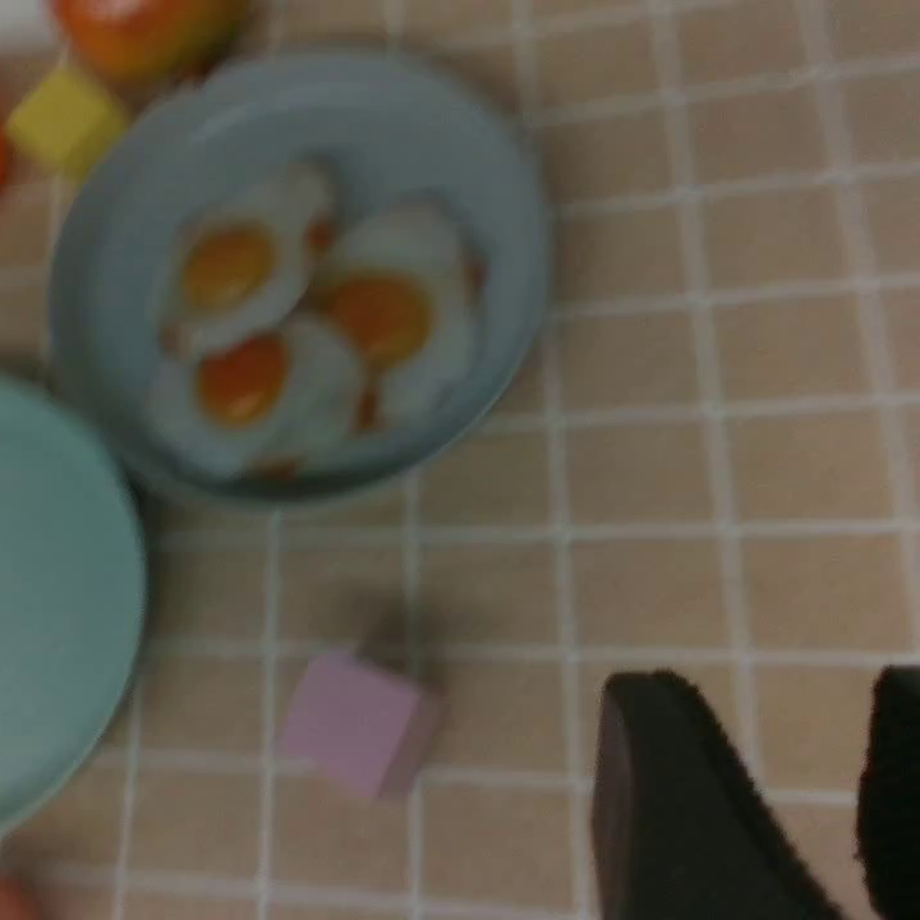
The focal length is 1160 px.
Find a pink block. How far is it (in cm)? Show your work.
Pixel: (364, 717)
Endpoints: (293, 696), (422, 756)
Apparent size = √((422 − 293)² + (756 − 696)²) = 142 px
Physical size ≈ 4.2 cm
Distance from the camera = focal length × physical size / apparent size = 1160 × 4.2 / 142 = 34.3 cm
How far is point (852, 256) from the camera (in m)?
0.362
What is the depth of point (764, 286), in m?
0.368
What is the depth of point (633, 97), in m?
0.406
